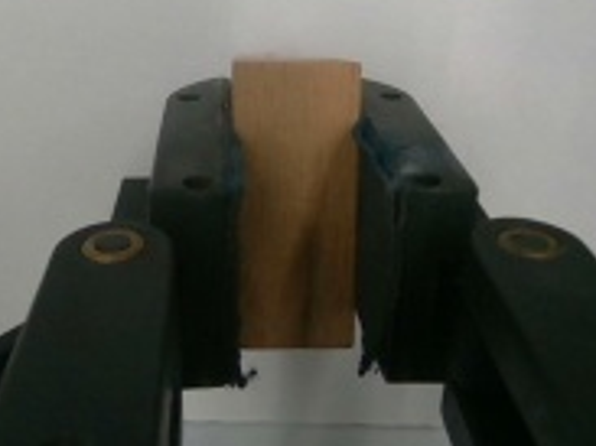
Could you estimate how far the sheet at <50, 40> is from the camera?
0.115 m
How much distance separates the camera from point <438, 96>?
0.120 m
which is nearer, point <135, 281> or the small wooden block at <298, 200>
Point <135, 281>
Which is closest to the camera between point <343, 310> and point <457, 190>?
Point <457, 190>
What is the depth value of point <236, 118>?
0.093 m
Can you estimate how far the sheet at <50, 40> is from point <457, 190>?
0.074 m
